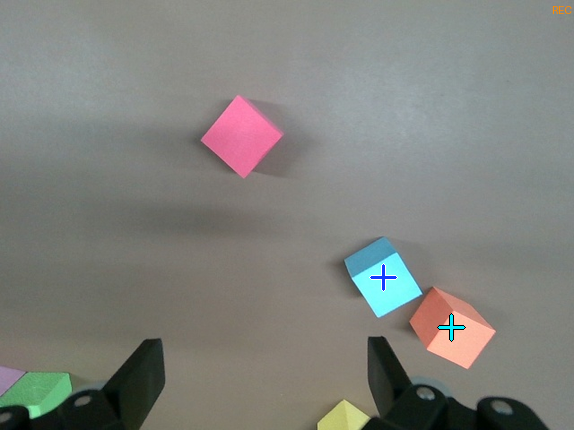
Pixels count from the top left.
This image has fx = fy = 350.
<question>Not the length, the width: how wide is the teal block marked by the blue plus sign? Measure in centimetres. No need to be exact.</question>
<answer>Approx. 6 centimetres.</answer>
